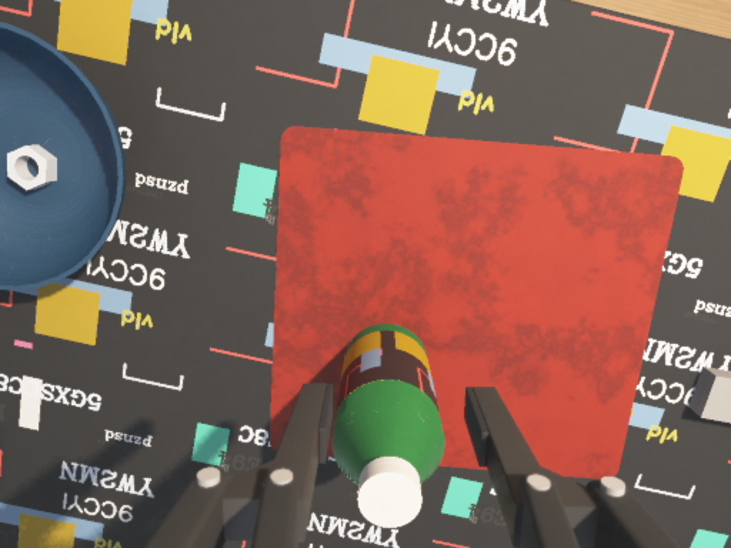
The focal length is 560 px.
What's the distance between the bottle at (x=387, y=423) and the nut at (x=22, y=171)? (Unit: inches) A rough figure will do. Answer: Around 12 inches
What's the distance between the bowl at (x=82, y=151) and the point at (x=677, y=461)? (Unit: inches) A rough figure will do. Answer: Around 19 inches
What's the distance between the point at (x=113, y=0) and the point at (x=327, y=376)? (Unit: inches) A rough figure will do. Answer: Around 12 inches
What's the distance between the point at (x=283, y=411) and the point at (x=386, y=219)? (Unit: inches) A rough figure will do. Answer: Around 7 inches
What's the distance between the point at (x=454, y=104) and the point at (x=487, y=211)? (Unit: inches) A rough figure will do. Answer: Around 3 inches
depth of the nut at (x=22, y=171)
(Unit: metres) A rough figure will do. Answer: Around 0.38 metres
